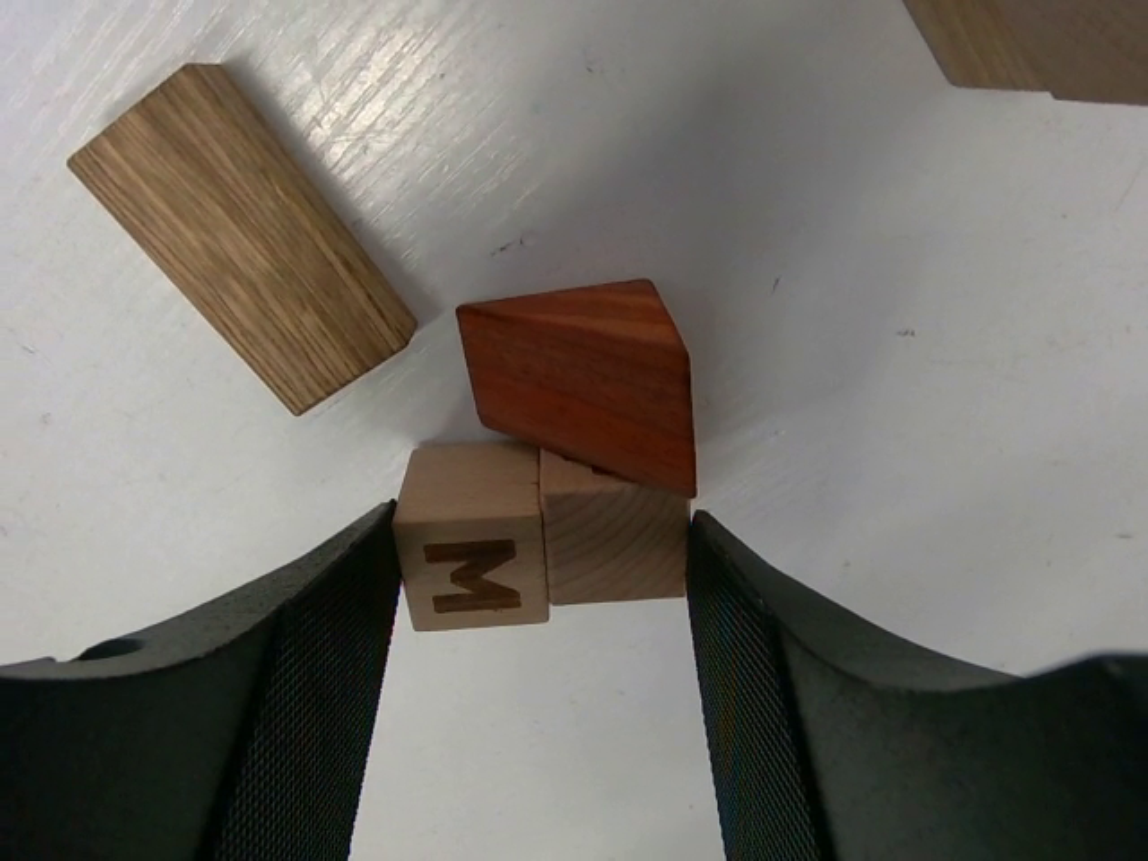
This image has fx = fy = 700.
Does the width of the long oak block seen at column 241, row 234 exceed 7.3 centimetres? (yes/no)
no
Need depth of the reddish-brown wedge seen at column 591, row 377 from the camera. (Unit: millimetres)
approx. 129 millimetres
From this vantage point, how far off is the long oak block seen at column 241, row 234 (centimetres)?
approx. 13 centimetres
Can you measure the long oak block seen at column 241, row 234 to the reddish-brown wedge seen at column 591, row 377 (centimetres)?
approx. 7 centimetres
